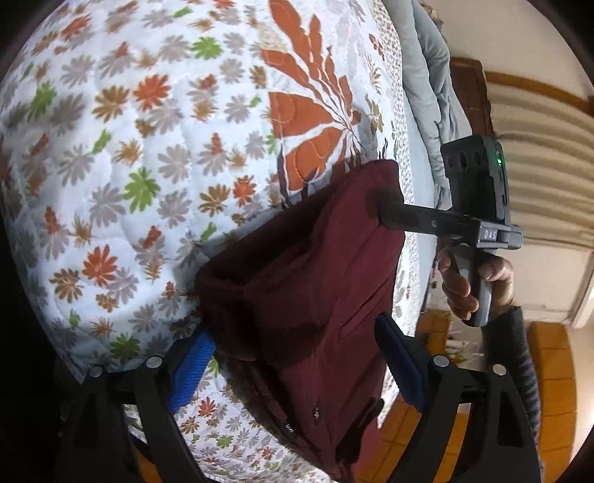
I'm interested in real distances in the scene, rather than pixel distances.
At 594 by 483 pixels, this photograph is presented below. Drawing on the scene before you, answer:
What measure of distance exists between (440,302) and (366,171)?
2633mm

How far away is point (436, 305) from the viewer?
2.21 meters

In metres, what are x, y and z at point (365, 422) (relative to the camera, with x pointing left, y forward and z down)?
(-0.119, 0.300, 0.283)

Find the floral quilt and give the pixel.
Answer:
[148,156]

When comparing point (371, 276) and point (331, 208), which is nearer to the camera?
point (331, 208)

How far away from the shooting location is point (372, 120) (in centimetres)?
23.8

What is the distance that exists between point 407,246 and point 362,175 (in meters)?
0.47

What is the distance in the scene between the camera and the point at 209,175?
8.3 cm

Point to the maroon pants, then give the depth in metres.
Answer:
[312, 281], 0.095 metres

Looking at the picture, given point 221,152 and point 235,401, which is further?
point 235,401

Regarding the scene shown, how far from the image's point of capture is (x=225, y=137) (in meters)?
0.08

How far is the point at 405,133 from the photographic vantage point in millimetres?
541

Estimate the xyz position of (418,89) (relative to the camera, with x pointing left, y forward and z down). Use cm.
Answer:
(-42.8, 56.0, -57.7)

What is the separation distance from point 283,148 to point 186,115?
5.6 centimetres

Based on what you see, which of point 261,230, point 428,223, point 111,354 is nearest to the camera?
point 111,354

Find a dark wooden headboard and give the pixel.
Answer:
(479, 96)

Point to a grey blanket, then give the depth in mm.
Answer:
(427, 93), 575 mm

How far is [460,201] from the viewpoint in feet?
0.68

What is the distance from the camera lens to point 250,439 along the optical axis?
13.5 cm

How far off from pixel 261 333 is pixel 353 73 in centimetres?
26.6

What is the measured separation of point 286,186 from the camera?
0.12 meters
